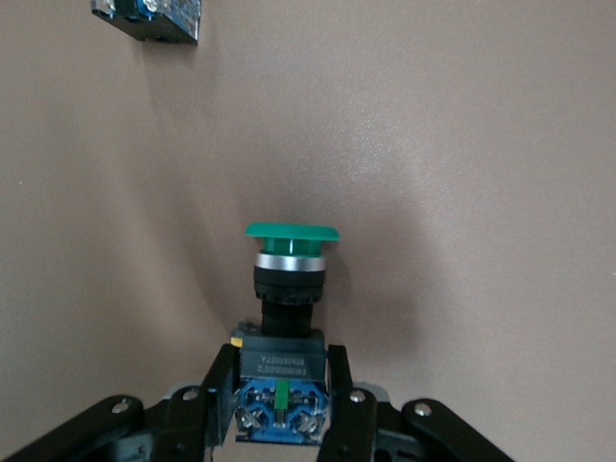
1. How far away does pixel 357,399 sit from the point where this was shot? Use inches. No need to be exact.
About 4 in.
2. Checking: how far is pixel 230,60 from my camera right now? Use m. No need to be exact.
About 0.17 m.
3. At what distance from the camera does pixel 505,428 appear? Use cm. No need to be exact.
About 17 cm.
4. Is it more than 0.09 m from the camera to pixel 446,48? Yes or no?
Yes.
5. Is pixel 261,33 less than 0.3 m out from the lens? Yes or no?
Yes.
